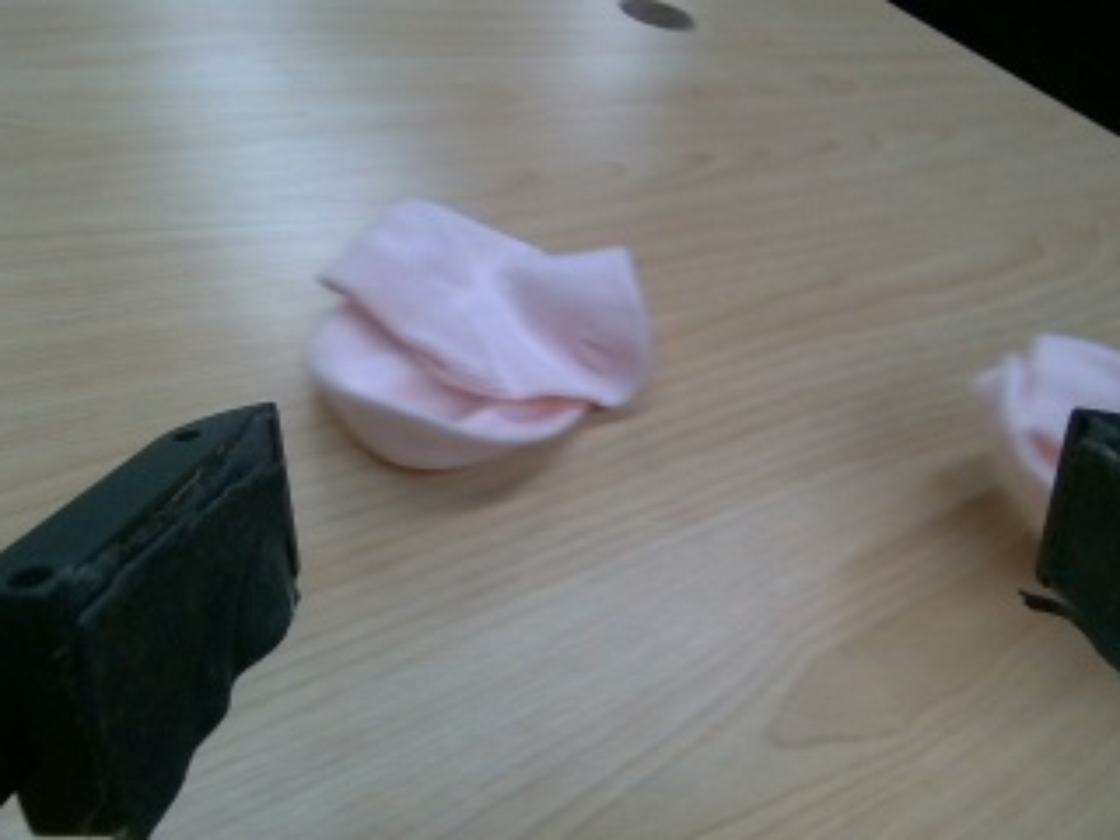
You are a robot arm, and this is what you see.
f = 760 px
<question>In the real world, how wide is the pink fabric located at (481,341)? Measure in cm.</question>
<answer>The real width of the pink fabric located at (481,341) is roughly 9.0 cm.</answer>
<question>So how far away from us is the pink fabric located at (481,341) in this picture? Measure in cm.</question>
<answer>The depth of the pink fabric located at (481,341) is 21.1 cm.</answer>
